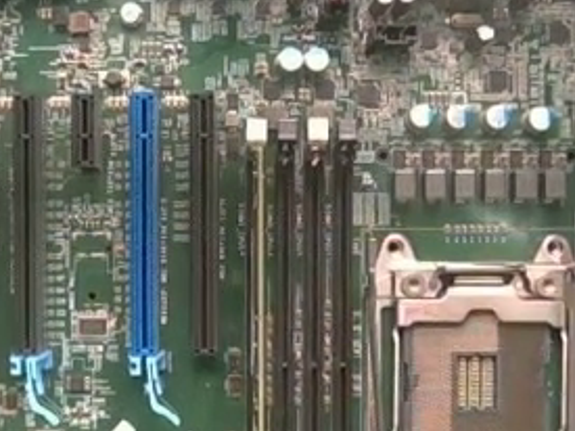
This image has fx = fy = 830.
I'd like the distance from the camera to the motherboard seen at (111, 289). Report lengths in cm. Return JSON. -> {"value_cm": 28.8}
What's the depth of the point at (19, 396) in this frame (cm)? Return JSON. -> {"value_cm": 28.4}
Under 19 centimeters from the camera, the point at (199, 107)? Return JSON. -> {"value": false}
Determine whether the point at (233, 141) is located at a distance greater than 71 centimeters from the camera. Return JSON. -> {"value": false}
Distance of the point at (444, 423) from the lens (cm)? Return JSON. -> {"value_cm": 29.1}
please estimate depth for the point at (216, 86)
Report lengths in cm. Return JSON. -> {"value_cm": 29.2}
